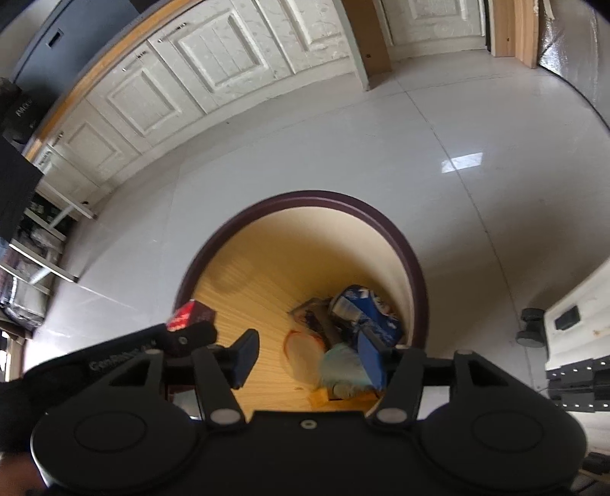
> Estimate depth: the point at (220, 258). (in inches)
12.0
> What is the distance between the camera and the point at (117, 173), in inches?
39.7
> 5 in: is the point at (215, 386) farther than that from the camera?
no
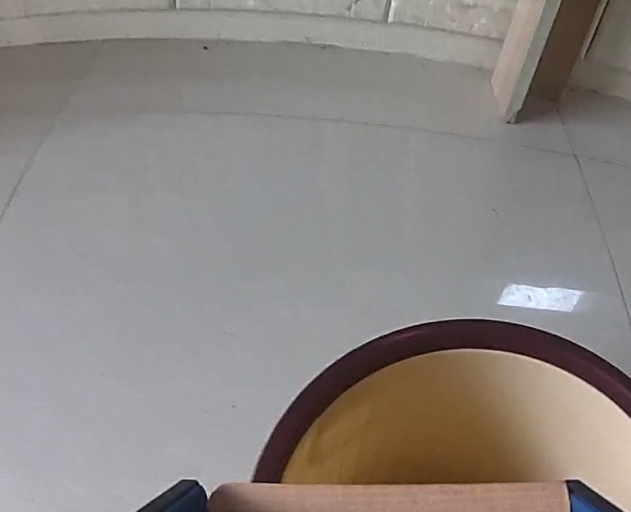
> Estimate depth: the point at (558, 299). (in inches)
26.0
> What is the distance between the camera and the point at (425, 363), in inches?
12.6
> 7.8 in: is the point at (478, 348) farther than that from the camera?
yes
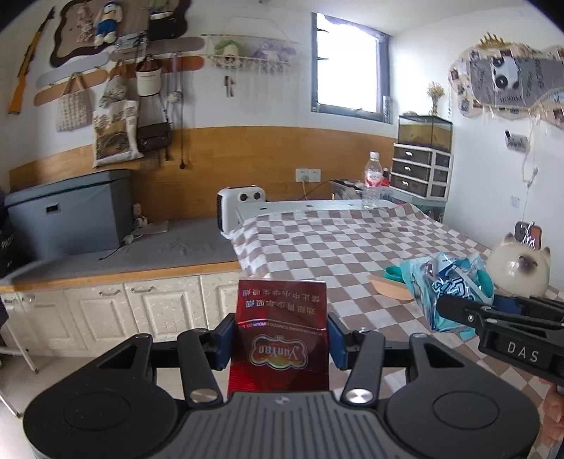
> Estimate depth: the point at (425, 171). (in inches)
47.6
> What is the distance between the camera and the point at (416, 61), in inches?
48.2
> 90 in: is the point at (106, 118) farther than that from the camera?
no
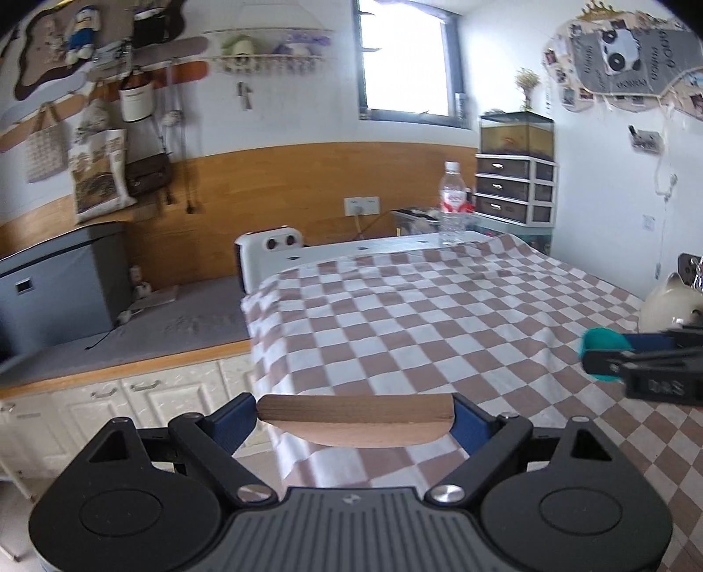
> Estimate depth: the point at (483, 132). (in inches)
47.3
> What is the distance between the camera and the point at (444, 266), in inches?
25.0
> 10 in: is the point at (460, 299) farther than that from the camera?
yes
